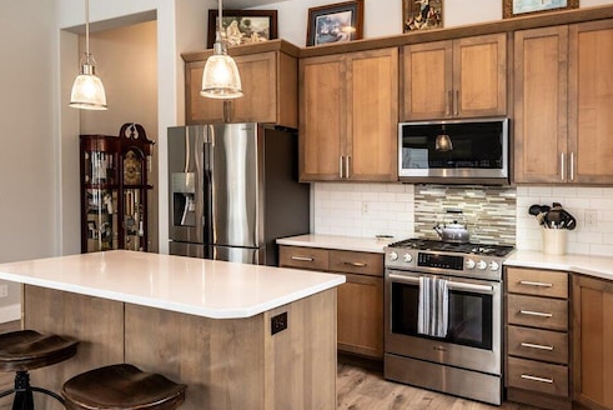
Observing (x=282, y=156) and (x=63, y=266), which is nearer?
(x=63, y=266)

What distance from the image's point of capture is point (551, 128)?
3.27 metres

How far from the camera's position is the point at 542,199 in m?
3.60

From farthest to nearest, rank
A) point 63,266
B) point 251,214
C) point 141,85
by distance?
point 141,85 → point 251,214 → point 63,266

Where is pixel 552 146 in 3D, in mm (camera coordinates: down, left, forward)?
(-378, -1594, 3268)

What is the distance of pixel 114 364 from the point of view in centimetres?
240

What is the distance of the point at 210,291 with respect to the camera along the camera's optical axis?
2067 millimetres

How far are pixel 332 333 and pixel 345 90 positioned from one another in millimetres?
2182

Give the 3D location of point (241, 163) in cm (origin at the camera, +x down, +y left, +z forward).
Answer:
(-33, 51, 390)

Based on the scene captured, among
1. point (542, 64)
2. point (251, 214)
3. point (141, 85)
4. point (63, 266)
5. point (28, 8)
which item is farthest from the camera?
point (141, 85)

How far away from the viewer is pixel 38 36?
5.07 metres

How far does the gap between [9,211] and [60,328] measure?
9.46 feet

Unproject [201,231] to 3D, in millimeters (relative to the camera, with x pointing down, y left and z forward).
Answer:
(217, 853, 4091)

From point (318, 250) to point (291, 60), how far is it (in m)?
1.59

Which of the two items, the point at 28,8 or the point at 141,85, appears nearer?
the point at 28,8

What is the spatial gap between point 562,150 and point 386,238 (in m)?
1.50

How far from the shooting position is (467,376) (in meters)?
3.25

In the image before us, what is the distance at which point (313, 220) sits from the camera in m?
4.59

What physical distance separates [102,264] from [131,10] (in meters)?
2.86

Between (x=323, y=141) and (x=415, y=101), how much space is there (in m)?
0.82

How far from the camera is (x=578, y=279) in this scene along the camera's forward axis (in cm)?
295

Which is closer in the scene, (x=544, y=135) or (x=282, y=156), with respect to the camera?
(x=544, y=135)

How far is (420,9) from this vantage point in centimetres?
400
